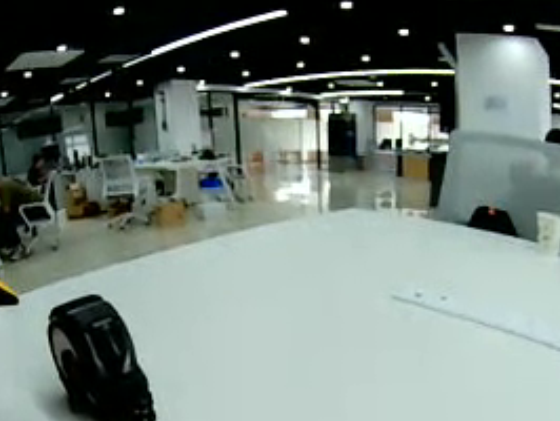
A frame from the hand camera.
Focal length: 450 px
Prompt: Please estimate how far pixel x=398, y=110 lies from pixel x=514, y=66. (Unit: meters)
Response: 1.83 m.

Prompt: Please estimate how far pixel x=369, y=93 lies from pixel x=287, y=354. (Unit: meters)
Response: 5.89 m.

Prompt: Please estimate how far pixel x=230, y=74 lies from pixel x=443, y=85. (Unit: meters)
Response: 2.89 m.

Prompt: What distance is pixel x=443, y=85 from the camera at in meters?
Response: 5.87 m.

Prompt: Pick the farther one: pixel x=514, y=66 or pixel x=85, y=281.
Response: Pixel x=514, y=66.

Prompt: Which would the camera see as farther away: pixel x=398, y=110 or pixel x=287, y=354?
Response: Pixel x=398, y=110.

